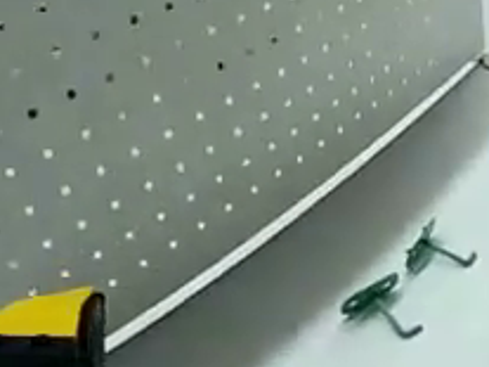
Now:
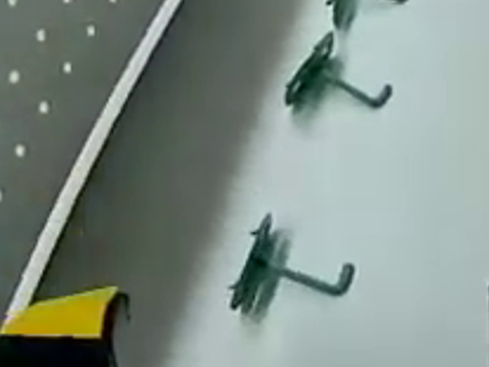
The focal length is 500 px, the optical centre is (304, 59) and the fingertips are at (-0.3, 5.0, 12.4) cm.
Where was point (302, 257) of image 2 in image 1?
out of view
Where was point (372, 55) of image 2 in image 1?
[423, 299]
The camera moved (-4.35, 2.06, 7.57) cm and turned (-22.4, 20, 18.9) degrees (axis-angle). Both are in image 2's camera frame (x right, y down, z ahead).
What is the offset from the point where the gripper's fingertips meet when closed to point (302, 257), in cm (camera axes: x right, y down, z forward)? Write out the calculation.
Same point in image 1: out of view, so can't triangulate
Estimated depth ≈ 20.4 cm
Right of the camera ≈ -0.1 cm
Down from the camera ≈ 8.5 cm
From the fingertips = (right, down, depth) − fingertips = (-0.1, 8.5, 20.4) − (-0.3, 5.0, 12.4) = (0.2, 3.5, 8.0) cm
Between the fingers? no
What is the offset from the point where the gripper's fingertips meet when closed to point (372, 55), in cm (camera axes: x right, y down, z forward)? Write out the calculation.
Same point in image 1: (423, 299)
Lens distortion: too large to triangulate
Estimated depth ≈ 26.6 cm
Right of the camera = (x − centre x) × depth / focal length = (372 − 304) × 26.6 / 500 = 3.6 cm
Down from the camera = (y − centre y) × depth / focal length = (55 − 59) × 26.6 / 500 = -0.2 cm
From the fingertips = (right, down, depth) − fingertips = (3.6, -0.2, 26.6) − (-0.3, 5.0, 12.4) = (3.9, -5.2, 14.2) cm
Between the fingers? no
